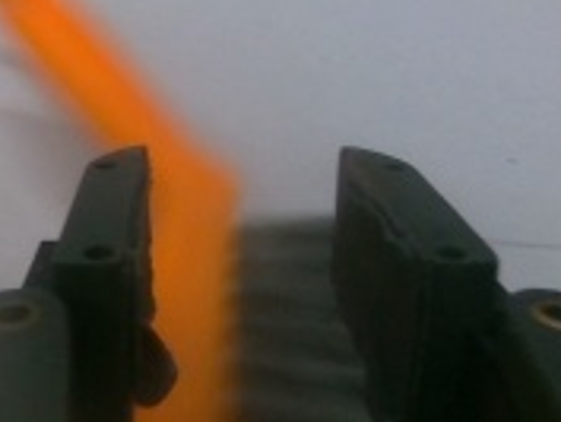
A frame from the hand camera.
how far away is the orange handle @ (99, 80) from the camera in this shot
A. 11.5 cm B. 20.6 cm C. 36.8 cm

B

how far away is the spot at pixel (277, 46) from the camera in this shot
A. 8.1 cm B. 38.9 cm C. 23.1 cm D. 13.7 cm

C

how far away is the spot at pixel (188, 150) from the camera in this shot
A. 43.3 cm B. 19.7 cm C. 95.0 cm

B

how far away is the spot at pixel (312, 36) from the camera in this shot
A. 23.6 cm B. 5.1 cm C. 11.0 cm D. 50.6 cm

A

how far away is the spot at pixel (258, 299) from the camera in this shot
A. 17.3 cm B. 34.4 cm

A

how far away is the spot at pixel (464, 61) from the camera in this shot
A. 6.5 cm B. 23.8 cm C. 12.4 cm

B

